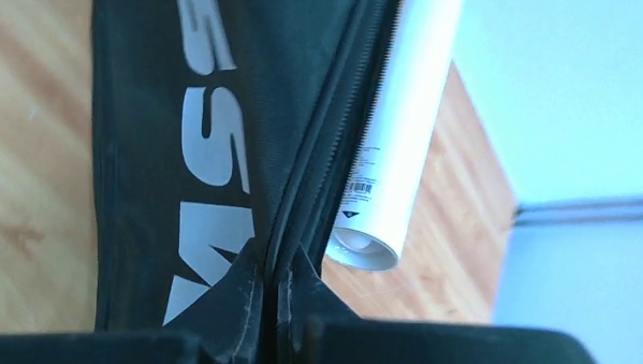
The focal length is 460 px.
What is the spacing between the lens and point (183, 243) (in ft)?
0.62

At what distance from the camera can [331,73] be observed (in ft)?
0.42

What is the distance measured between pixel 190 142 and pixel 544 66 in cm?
56.7

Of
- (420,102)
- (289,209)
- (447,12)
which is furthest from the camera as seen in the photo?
(447,12)

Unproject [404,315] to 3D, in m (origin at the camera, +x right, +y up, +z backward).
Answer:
(0.080, -0.131, -0.462)

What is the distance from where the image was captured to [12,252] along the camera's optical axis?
20.0cm

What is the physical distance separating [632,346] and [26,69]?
0.69 metres

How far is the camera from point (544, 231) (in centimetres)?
76.6

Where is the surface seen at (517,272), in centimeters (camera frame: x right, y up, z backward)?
(29.9, -13.9, -74.0)

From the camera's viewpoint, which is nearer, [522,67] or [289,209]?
[289,209]

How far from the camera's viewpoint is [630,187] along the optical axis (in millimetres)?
711

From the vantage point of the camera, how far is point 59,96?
0.23 meters

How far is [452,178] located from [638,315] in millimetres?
291

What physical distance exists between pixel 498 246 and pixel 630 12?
0.32 meters

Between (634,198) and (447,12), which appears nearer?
(447,12)

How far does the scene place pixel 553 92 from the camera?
64.6 cm

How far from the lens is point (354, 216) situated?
33.4 centimetres

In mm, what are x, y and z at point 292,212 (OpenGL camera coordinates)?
(-8, -8, -119)

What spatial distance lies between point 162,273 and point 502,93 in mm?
597

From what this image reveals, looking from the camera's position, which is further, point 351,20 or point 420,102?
point 420,102

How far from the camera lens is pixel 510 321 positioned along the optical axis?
0.69 meters

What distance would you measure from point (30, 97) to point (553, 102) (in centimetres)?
63.7

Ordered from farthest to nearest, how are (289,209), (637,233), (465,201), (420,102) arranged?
(637,233)
(465,201)
(420,102)
(289,209)
